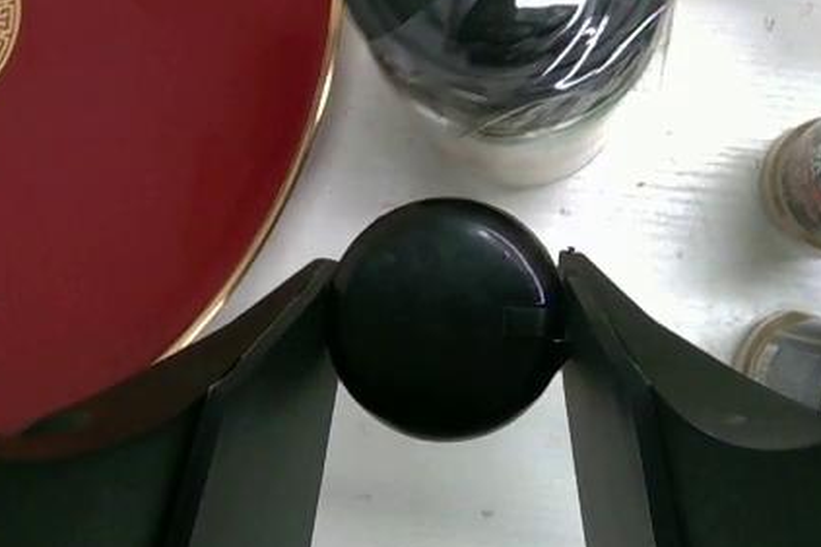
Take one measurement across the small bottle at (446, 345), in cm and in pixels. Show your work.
Physical size: about 4.0 cm
Endpoints: (446, 198), (446, 439)
Size in the image = 439 - 198 = 241 px
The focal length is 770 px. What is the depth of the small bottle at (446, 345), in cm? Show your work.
Depth = focal length * physical size / size in the image = 770 * 4.0 / 241 = 12.8 cm
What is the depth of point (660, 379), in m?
0.085
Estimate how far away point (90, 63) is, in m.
0.248
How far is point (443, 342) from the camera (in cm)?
12.6
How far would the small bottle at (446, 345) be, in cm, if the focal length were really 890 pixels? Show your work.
Depth = focal length * physical size / size in the image = 890 * 4.0 / 241 = 14.8 cm
